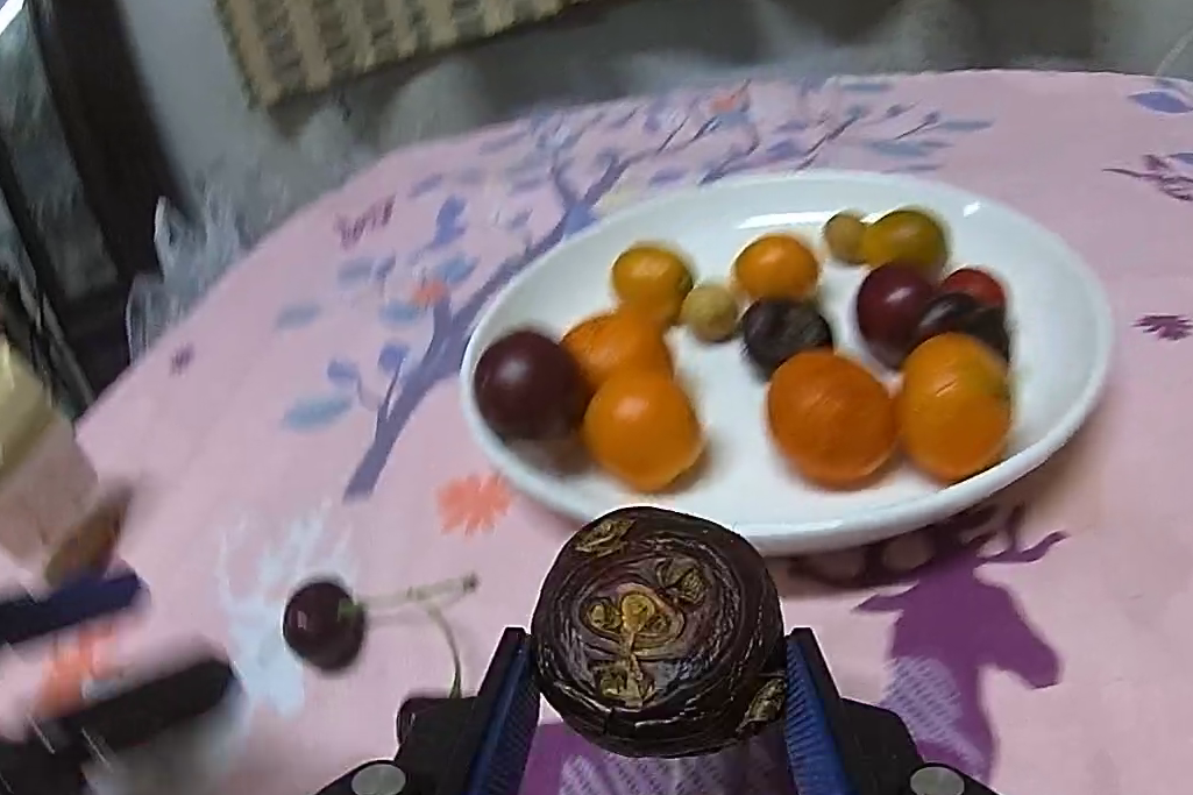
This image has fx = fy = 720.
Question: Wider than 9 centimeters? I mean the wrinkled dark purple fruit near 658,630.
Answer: No

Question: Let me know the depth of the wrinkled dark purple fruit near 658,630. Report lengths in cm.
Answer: 11.1

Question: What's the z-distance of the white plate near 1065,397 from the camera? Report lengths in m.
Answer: 0.201

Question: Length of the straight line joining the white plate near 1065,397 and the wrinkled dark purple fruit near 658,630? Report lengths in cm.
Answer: 16.5

